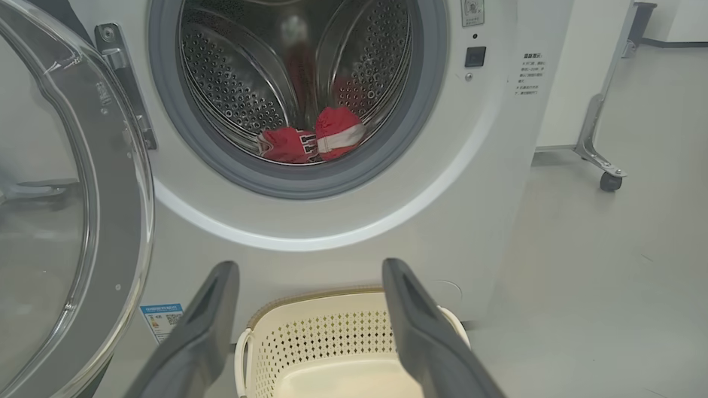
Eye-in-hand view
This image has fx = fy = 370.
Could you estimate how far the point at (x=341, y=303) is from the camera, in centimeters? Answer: 53.7 cm
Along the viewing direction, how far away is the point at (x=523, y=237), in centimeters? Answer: 88.9 cm
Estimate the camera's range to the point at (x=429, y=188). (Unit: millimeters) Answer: 490 mm
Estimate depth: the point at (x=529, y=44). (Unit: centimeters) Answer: 40.2 cm
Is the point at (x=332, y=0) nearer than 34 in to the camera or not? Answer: yes
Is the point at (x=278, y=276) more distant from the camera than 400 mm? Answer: yes
